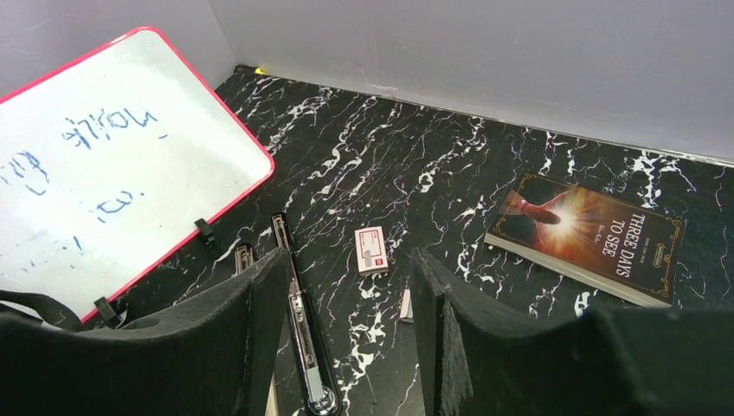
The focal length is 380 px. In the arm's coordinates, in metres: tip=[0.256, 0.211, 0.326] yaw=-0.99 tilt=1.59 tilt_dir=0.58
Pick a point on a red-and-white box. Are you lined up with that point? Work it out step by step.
Red-and-white box: pixel (370, 240)
Going straight down, the gripper lands: below the picture
Offset right in the picture ≈ -0.033 m
Offset up in the picture ≈ 0.227 m
Picture right, in the arm's axes = (cos(yaw), sin(yaw)) = (cos(-0.99), sin(-0.99)) = (0.549, -0.836)
Picture up, in the arm's axes = (-sin(yaw), cos(yaw)) = (0.836, 0.549)
Move = offset right · picture right + offset up · picture up = -0.033 · (0.549, -0.836) + 0.227 · (0.836, 0.549) = (0.172, 0.152) m
New position = tip + move = (0.256, 0.211) + (0.172, 0.152) = (0.428, 0.363) m
Distance to move = √(0.172² + 0.152²) = 0.230 m
Lined up (within 0.02 m)? 0.230 ≥ 0.02, so no
